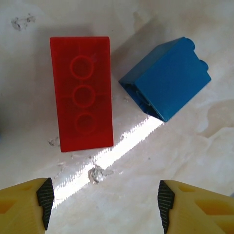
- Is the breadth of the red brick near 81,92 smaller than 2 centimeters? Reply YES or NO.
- NO
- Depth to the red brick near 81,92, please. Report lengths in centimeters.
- It's 10.8 centimeters away.
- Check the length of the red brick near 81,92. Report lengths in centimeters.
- It comes to about 6.4 centimeters.
